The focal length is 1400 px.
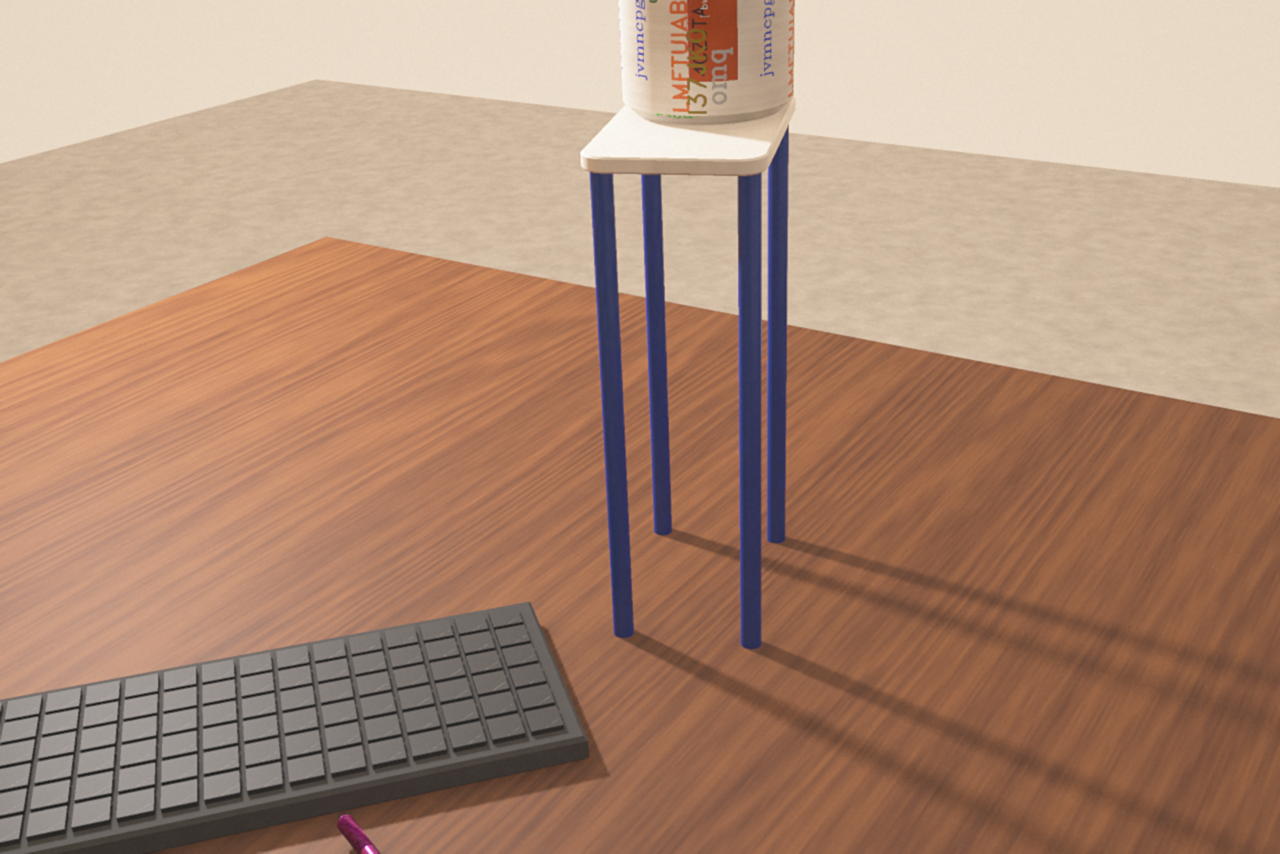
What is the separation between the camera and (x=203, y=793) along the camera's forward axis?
2.115ft

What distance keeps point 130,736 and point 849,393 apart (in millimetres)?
579

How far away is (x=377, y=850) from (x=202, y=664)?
0.184 m

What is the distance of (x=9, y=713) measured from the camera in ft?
2.299

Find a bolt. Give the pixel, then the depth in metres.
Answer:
(356,836), 0.616 metres

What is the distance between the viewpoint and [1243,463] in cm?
93.0

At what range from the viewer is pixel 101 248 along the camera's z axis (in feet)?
13.794

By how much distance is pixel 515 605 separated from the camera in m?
0.779

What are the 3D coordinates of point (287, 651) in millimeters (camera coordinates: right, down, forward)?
(-187, 119, 741)

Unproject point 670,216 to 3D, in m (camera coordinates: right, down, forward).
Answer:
(0.093, -0.644, 4.288)

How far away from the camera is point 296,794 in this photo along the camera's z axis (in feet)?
2.105

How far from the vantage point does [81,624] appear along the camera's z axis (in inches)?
31.65

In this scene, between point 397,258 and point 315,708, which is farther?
point 397,258

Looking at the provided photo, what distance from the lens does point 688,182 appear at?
15.175 feet

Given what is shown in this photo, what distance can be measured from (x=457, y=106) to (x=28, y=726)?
209.98 inches

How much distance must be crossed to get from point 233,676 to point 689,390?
0.455 m

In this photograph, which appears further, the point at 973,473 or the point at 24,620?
the point at 973,473

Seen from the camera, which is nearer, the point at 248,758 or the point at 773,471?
the point at 248,758
